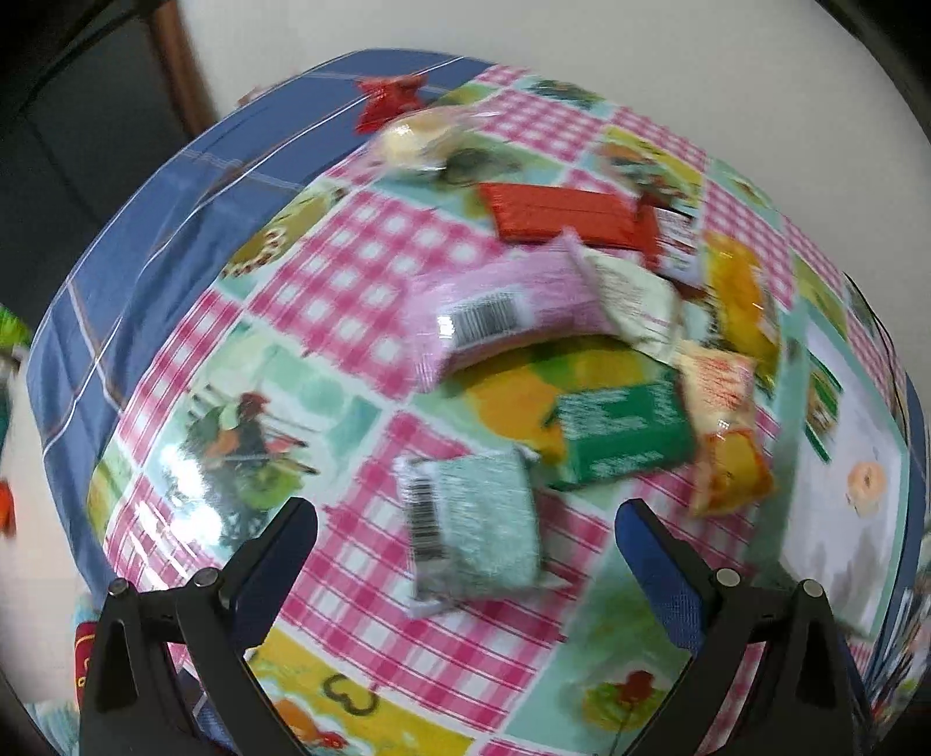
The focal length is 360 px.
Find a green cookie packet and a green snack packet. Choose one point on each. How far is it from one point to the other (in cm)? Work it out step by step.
Green cookie packet: pixel (470, 510), depth ≈ 13.4 cm
Green snack packet: pixel (615, 431), depth ≈ 14.8 cm
Difference across the image ≈ 7.1 cm
Depth difference = 14.8 - 13.4 = 1.4 cm
Distance = √(difference across the image² + depth difference²) = √(7.1² + 1.4²) = 7.2 cm
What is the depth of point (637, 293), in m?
0.182
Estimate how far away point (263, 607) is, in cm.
6.7
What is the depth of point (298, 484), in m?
0.156
